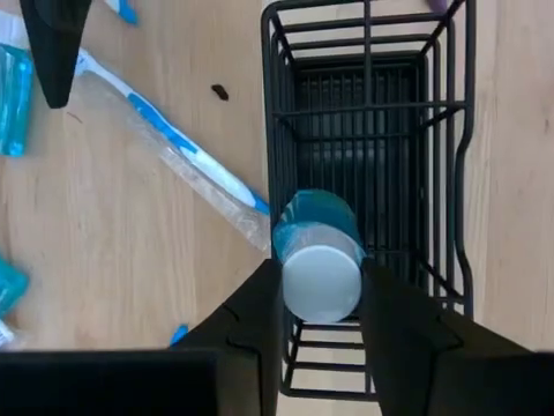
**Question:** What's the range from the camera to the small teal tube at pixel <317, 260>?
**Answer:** About 0.097 m

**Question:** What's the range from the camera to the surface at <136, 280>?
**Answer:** About 0.261 m

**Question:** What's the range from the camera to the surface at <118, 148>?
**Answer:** About 0.255 m

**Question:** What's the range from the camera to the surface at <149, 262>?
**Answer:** About 0.258 m

